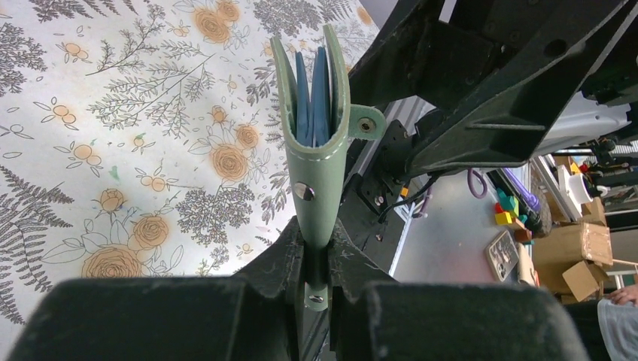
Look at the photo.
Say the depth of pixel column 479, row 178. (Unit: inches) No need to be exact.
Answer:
30 inches
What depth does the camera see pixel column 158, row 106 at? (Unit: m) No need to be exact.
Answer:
0.31 meters
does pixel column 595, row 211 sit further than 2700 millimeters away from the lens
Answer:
yep
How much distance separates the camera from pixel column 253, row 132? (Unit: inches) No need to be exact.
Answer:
15 inches
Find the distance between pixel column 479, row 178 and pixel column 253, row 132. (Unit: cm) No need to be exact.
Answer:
60 centimeters
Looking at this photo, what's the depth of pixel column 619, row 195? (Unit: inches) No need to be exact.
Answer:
165 inches
